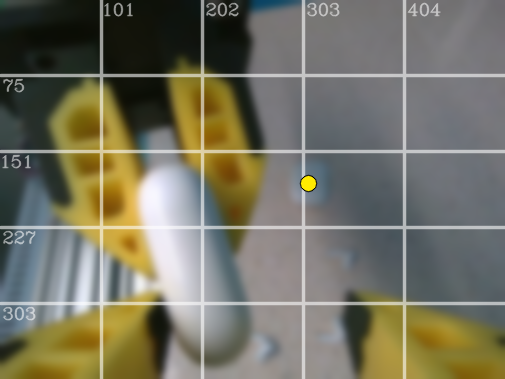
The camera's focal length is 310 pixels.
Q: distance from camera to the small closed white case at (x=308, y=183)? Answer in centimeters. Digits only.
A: 36.1
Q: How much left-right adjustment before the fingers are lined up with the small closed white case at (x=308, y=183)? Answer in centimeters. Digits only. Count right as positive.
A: +6.2
